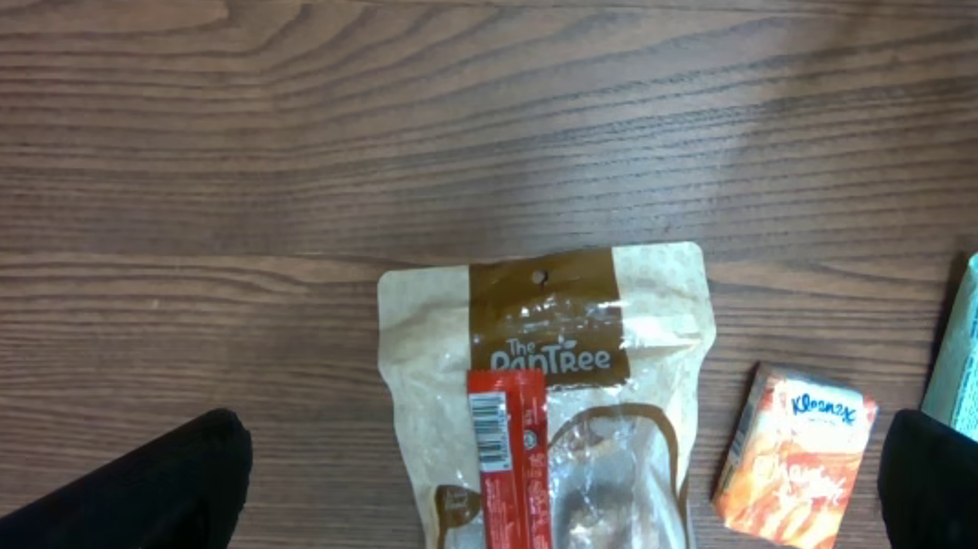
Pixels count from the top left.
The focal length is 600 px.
The gripper won't move. Which way, right or left in this image, does the red packet at (506,394) have to travel to get in line with it? Answer in JSON. -> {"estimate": "right"}
To get to the orange kleenex pack at (806,418), must the red packet at (506,394) move right or left in the picture? Answer in JSON. -> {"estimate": "right"}
